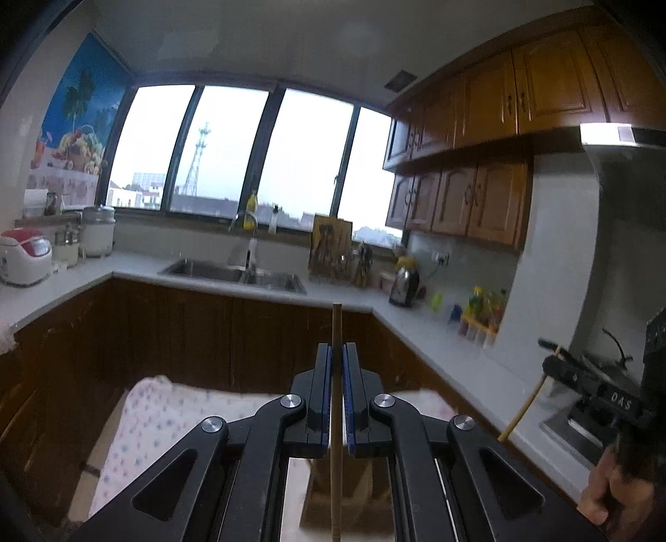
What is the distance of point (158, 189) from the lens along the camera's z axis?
59.06 inches

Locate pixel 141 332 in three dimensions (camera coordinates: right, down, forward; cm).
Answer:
(-93.4, 22.2, 96.3)

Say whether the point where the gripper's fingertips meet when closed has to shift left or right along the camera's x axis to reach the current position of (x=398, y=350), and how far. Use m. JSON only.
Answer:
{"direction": "right", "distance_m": 0.249}

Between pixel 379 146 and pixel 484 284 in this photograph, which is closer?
pixel 484 284

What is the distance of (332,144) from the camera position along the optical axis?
1609mm

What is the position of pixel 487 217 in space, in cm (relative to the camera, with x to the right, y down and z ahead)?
(71.4, -31.9, 102.5)

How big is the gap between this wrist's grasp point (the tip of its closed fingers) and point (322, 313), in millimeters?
1012

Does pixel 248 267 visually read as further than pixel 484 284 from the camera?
Yes

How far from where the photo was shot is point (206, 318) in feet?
3.49

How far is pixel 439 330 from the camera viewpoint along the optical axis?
105.7 centimetres

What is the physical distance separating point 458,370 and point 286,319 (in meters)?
0.74

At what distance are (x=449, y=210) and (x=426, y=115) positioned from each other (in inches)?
26.13

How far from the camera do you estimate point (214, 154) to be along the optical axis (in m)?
1.53

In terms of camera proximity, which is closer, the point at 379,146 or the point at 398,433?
the point at 398,433

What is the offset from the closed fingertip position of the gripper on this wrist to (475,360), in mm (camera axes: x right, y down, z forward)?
(504, 233, 667)

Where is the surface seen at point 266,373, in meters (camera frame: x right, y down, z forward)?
(-0.330, 0.422, 1.155)

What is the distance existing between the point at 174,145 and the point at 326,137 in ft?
3.83

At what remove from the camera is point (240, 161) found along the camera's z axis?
61.62 inches

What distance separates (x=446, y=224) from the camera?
128.7 cm

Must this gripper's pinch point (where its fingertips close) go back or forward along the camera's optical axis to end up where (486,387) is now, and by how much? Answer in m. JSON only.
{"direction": "forward", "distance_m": 0.479}

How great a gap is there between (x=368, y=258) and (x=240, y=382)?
1052 mm

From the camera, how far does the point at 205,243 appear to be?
154.9cm

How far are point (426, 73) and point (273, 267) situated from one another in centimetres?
166.7

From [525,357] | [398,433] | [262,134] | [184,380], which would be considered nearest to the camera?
[398,433]

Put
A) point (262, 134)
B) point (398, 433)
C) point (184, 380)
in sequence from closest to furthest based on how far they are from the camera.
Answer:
point (398, 433) → point (184, 380) → point (262, 134)

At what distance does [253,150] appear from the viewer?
5.063 feet

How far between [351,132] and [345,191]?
0.46m
